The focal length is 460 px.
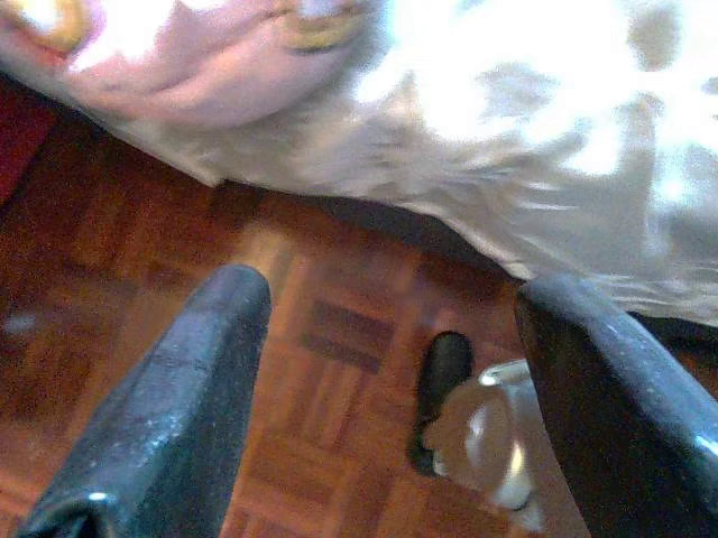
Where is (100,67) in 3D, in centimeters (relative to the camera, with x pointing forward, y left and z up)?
(25.8, 14.9, 11.6)

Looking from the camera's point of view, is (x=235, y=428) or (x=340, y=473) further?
(x=340, y=473)

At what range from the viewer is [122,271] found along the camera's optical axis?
2.340 feet

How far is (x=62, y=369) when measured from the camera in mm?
711

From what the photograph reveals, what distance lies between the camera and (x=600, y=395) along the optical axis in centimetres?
6.8

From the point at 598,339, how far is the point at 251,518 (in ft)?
2.394

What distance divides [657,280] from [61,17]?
434 mm

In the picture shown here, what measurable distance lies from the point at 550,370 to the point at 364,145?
0.239 meters

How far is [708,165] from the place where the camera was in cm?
24.2

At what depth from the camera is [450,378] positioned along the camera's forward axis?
0.623m

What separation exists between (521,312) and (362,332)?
585 mm

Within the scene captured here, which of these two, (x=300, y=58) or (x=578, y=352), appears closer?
(x=578, y=352)

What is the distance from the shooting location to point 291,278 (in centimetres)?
68.9

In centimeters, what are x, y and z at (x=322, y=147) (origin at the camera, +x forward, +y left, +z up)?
(31.0, 2.5, 8.3)

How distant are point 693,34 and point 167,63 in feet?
0.919

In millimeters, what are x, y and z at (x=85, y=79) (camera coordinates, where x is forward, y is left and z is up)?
(270, 165, 114)

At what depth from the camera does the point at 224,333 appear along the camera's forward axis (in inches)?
2.73

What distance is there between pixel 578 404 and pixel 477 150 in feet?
0.730

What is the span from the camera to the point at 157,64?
24.5cm

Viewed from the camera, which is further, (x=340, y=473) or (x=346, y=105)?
(x=340, y=473)

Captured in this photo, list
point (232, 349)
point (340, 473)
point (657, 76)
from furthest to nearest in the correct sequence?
point (340, 473) > point (657, 76) > point (232, 349)

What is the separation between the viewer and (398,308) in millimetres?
675

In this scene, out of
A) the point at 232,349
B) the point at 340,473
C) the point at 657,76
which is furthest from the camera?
the point at 340,473
